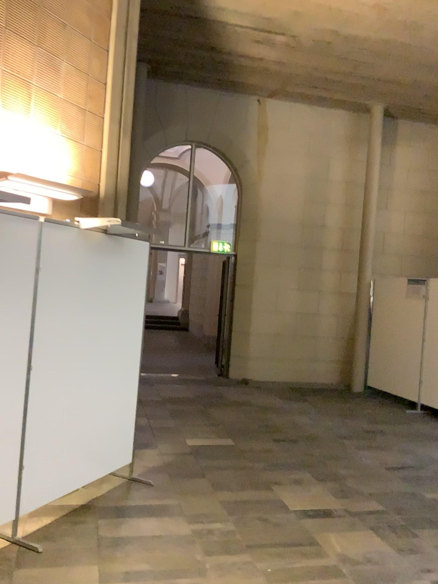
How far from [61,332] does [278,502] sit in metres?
2.03

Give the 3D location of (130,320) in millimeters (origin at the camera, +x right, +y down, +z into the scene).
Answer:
(-681, 217, 4007)

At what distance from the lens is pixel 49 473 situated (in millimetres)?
3387

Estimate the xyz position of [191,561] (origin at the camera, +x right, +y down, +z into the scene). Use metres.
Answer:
(-0.16, 1.56, 3.05)

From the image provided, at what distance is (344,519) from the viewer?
373cm

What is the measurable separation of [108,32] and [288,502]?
3.79 meters

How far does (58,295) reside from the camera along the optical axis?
10.9ft

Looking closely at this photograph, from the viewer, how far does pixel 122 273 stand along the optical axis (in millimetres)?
3902

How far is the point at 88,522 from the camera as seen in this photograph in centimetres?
343

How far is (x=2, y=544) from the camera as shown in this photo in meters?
3.06

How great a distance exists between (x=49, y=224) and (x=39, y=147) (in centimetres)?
55

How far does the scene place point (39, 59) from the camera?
333cm

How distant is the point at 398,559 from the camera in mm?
3276

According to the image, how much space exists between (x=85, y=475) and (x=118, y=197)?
210cm

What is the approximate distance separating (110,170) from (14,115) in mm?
955

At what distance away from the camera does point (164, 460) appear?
456 cm

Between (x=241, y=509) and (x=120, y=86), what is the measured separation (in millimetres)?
3270

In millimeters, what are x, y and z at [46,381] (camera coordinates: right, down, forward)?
(-1085, 565, 3286)
